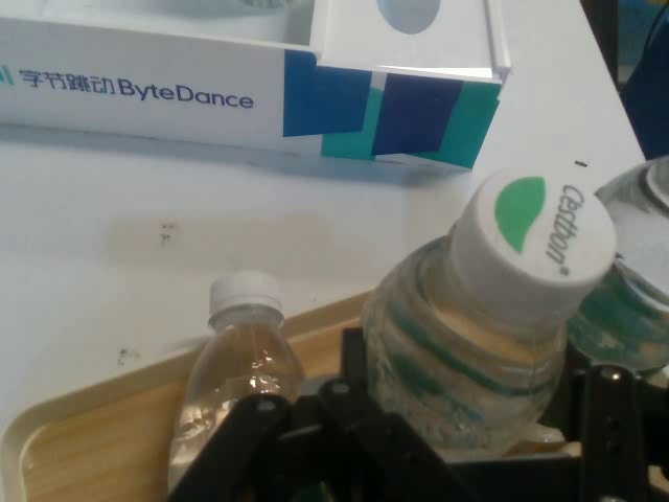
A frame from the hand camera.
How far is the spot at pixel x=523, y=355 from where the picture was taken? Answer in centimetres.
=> 14.7 centimetres.
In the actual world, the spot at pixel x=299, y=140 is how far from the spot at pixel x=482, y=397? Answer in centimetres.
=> 26.5 centimetres.
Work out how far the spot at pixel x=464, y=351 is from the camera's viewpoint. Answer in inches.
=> 5.8 inches.
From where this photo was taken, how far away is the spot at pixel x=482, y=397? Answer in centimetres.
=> 15.1 centimetres.
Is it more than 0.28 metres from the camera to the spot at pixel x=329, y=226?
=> Yes.
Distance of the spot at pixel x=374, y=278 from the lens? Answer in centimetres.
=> 35.6 centimetres.
